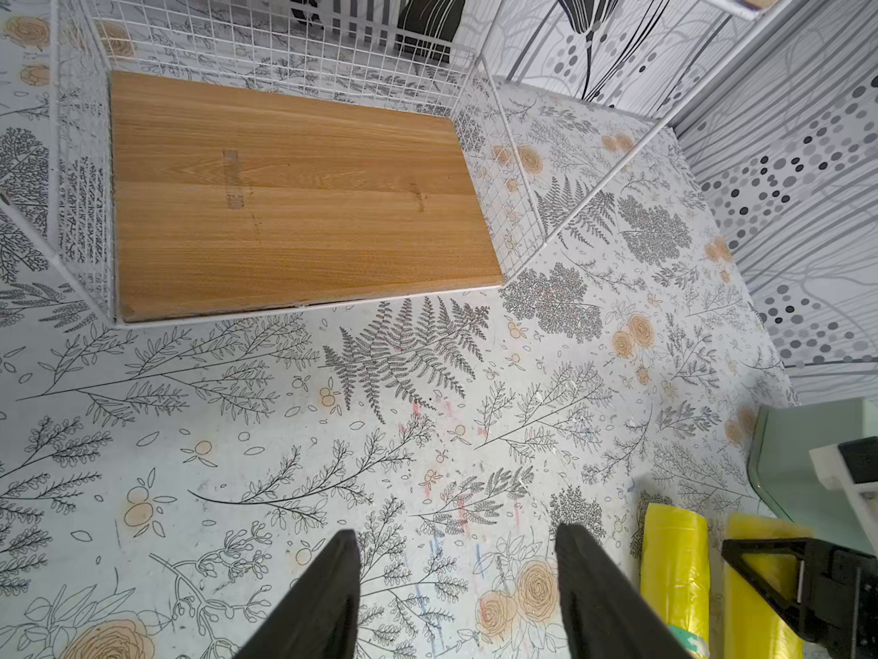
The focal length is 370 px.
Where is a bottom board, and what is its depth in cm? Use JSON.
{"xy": [292, 194], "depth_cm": 30.0}
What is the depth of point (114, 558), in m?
0.199
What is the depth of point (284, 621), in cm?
6.6
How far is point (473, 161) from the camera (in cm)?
41.7
